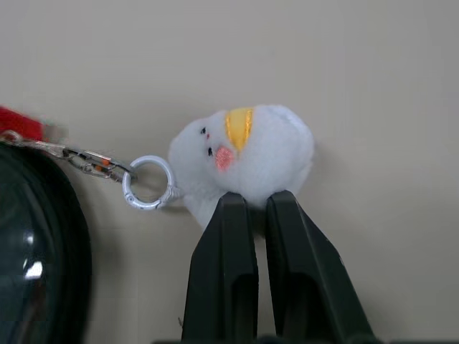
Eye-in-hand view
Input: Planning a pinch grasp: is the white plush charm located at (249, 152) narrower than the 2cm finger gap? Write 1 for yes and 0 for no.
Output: 0
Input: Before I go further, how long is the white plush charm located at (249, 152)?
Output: 5.1cm
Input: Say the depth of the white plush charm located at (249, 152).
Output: 8.9cm
